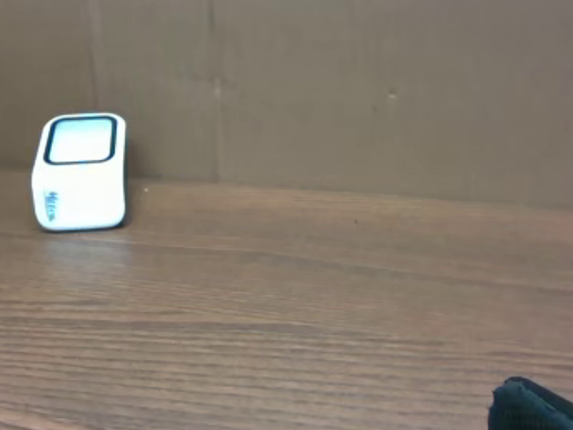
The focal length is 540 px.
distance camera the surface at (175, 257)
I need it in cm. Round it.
49 centimeters
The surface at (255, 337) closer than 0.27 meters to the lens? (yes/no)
no
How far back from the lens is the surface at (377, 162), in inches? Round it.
24 inches
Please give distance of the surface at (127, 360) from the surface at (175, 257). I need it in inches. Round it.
5 inches
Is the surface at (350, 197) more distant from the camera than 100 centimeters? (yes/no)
no
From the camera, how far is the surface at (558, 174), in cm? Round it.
60 centimeters
